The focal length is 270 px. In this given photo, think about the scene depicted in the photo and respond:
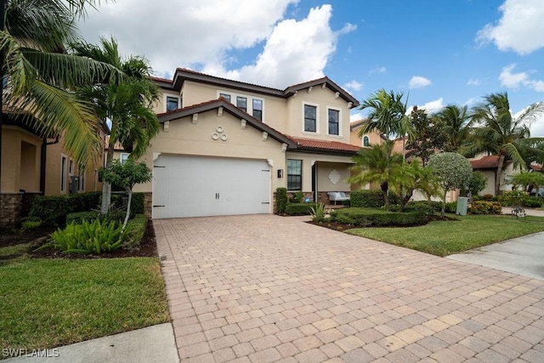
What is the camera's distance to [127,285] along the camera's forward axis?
3840 mm

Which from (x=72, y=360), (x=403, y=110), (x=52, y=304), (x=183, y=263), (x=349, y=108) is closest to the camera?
(x=72, y=360)

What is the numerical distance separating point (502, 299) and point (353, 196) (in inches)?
427

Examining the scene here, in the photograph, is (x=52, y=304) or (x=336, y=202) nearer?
(x=52, y=304)

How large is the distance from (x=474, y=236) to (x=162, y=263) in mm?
8145

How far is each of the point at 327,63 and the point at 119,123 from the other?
1345cm

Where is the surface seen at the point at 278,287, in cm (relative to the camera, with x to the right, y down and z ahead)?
(10, 159, 399)

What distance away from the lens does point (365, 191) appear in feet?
46.4

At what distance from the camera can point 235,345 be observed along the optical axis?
2.54m

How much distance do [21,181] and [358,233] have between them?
11.9m

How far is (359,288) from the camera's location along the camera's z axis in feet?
13.0

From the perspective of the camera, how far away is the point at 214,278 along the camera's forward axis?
4.38m

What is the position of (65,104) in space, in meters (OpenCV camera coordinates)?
(-4.31, -1.59, 5.55)

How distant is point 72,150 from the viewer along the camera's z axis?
559cm

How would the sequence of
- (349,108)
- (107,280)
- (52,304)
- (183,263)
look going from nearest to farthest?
(52,304)
(107,280)
(183,263)
(349,108)

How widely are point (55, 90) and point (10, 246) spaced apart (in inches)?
148

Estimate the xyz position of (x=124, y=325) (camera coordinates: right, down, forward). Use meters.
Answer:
(-1.56, 1.52, 2.82)

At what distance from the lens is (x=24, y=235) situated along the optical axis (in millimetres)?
7273

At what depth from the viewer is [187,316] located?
10.2 feet

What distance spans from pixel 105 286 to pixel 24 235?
5.60 m

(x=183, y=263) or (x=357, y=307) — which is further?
(x=183, y=263)

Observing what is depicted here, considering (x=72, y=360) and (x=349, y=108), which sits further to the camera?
(x=349, y=108)

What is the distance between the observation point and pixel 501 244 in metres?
6.97
